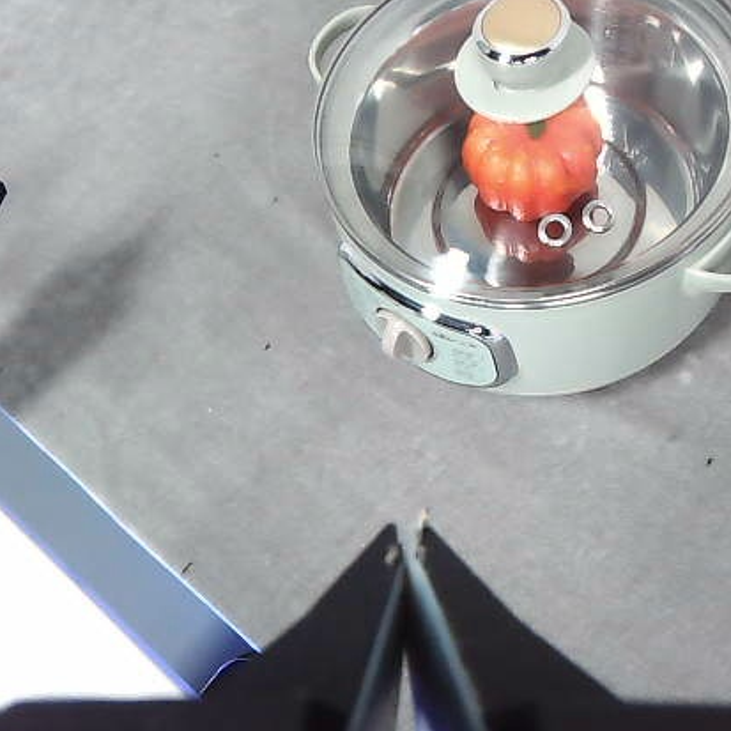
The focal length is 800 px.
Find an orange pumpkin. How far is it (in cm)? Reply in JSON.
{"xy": [528, 170], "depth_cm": 44.8}
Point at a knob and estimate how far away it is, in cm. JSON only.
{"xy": [402, 340], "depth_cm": 45.8}
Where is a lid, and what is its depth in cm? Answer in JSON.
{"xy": [496, 39], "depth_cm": 38.1}
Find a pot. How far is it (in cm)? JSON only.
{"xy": [469, 296], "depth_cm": 40.2}
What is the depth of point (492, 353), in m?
0.434
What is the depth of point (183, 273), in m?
0.598
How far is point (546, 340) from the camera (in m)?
0.418
